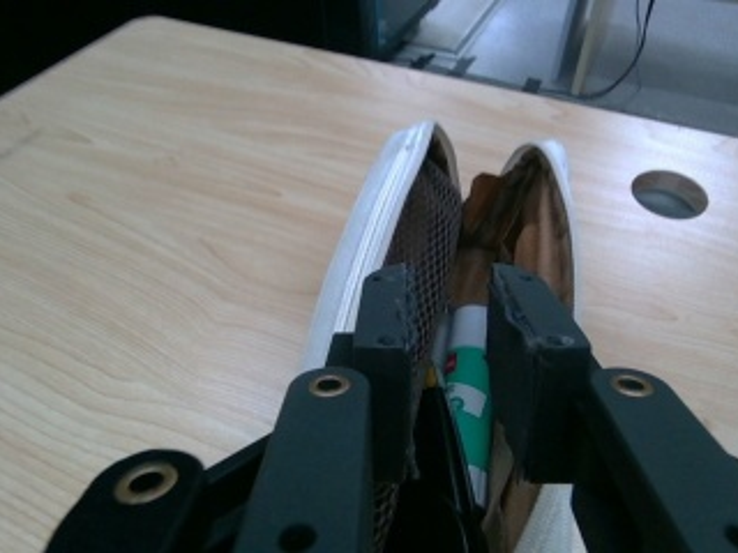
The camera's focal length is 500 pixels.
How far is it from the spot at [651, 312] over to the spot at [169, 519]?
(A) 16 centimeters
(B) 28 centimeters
B

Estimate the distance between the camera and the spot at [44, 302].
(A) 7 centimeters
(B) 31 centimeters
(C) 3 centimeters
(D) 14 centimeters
B

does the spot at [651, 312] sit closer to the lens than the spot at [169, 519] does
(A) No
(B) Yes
A

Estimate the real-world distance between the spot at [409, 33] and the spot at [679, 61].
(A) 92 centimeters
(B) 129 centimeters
A

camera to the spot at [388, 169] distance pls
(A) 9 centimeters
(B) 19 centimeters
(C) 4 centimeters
B

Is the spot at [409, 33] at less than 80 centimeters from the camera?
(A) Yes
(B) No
B

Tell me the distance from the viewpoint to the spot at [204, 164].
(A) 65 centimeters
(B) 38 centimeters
B

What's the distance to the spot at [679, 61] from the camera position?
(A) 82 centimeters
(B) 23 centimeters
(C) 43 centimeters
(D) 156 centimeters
D

